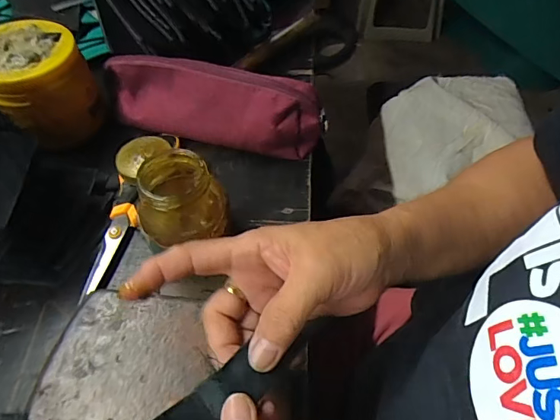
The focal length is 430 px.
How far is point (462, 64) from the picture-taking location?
169.6cm

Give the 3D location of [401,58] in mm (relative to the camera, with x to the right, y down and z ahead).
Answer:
(470, -588, 1669)

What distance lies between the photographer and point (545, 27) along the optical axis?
1538 millimetres

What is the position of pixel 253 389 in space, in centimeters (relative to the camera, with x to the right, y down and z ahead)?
(-1.4, 9.3, 22.2)

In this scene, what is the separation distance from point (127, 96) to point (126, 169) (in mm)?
95

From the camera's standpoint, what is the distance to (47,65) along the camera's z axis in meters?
0.380

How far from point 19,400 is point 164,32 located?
1.160 ft

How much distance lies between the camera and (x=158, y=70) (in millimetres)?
417

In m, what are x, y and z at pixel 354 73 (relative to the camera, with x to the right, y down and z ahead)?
(0.282, -0.519, 1.640)

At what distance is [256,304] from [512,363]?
0.457 feet

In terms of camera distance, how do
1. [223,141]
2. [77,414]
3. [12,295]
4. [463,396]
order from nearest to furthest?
[463,396] < [77,414] < [12,295] < [223,141]

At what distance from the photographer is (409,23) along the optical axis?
1784 millimetres

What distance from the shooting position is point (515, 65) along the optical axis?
5.272 feet

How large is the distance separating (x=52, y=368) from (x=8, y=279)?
9.9 cm

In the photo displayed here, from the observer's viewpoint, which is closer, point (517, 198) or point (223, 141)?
point (517, 198)

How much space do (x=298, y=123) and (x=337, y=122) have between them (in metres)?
1.161

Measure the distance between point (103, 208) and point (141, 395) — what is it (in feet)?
0.570

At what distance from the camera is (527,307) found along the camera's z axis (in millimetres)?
195

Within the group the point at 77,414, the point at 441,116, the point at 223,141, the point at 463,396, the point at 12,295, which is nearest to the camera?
the point at 463,396

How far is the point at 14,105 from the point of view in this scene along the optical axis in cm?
39.2

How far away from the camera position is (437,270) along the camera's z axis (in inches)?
11.75

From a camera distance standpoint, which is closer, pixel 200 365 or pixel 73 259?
pixel 200 365

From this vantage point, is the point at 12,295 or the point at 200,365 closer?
the point at 200,365
